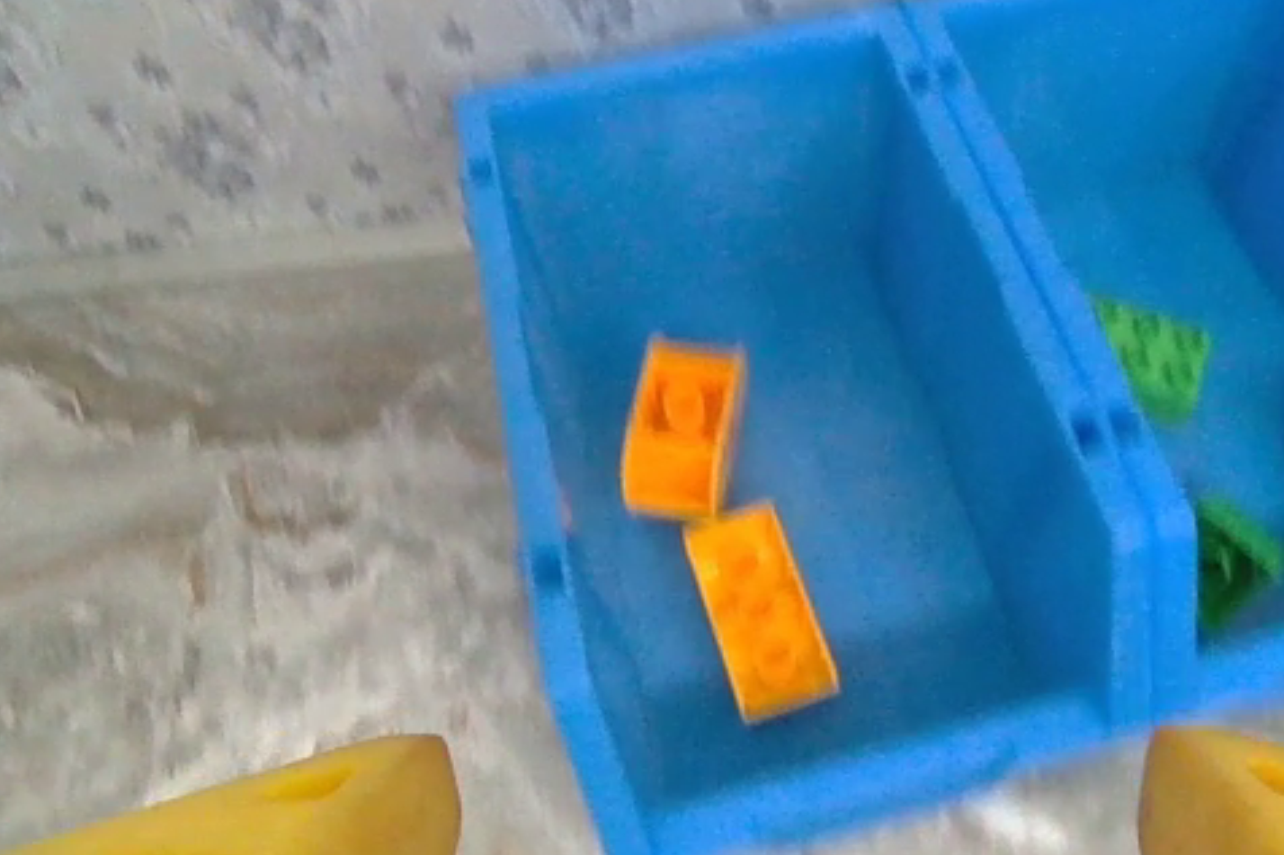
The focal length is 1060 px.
Operator: Should I tell a person facing the camera to turn to their left from the green brick at 1242,559 to find the orange-yellow lego at 775,654?
Robot: no
Operator: Which way, rightward or leftward in the camera's view, must the green brick at 1242,559 be slid to knock into the orange-yellow lego at 775,654?
Robot: leftward
